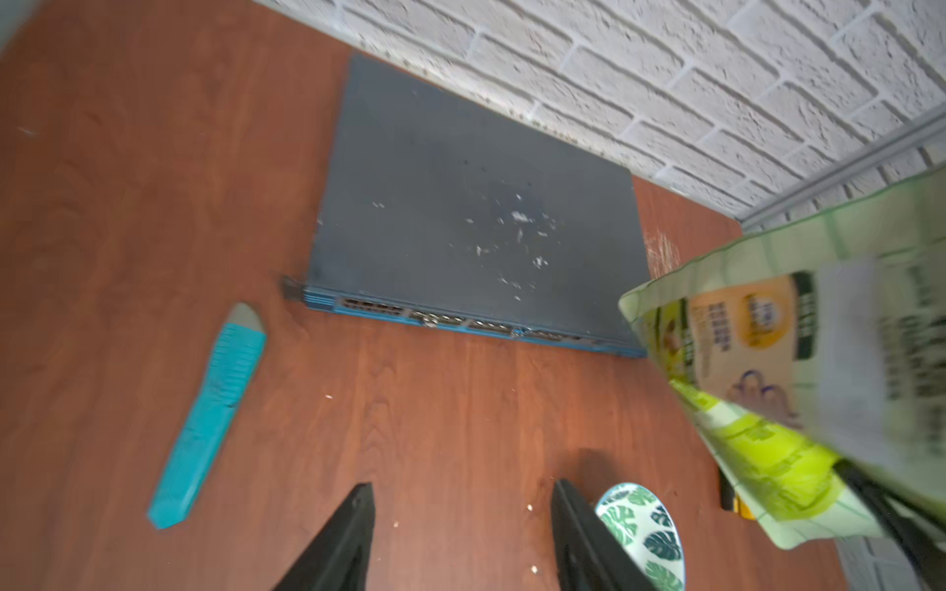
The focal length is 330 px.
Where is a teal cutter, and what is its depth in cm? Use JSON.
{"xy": [209, 410], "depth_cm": 25.8}
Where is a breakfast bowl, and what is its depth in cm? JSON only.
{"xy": [646, 533], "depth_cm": 35.3}
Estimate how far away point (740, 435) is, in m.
0.226
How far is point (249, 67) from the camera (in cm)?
37.8
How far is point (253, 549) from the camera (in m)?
0.252
